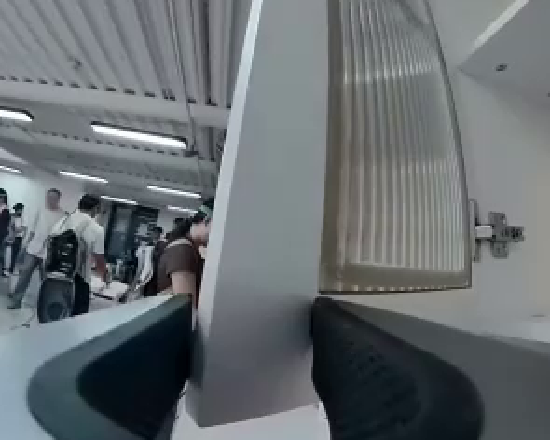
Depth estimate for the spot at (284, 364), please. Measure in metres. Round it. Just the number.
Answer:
0.10
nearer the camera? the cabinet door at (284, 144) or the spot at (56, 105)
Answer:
cabinet door at (284, 144)
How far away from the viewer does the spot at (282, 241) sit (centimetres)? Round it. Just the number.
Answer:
10
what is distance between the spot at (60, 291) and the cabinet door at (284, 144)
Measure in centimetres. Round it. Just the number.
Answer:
287
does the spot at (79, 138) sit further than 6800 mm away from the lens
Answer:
no
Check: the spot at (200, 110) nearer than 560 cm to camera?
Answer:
yes
